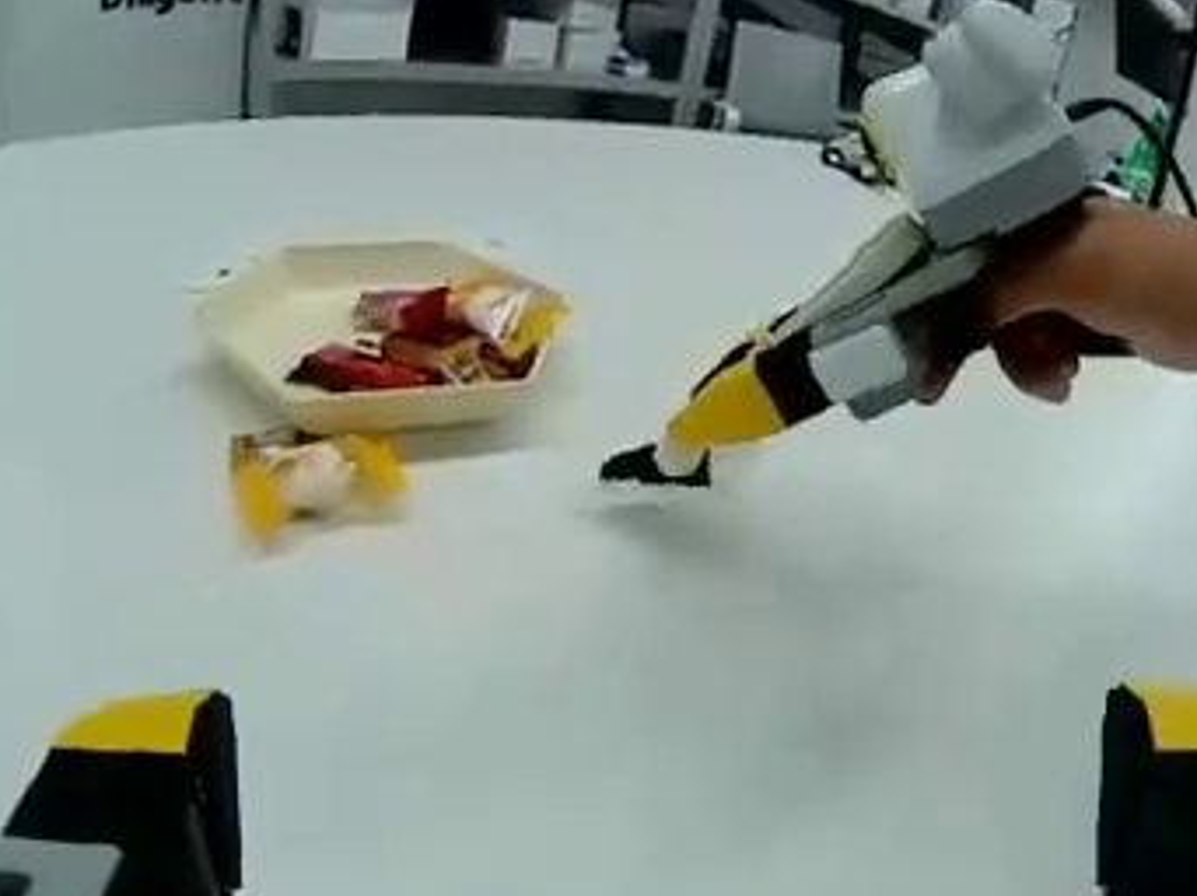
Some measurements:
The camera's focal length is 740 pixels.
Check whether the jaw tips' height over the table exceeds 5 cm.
yep
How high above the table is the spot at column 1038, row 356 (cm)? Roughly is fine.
13 cm
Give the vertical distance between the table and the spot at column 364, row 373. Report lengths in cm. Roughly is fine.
2 cm
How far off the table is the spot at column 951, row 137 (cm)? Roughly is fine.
20 cm
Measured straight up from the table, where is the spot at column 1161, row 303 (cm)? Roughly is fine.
17 cm
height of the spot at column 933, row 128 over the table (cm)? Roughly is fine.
20 cm
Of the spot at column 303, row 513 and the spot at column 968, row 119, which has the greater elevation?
the spot at column 968, row 119
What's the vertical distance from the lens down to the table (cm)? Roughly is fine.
21 cm
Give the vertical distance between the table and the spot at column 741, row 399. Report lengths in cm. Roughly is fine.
8 cm
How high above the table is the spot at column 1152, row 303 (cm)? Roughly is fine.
17 cm
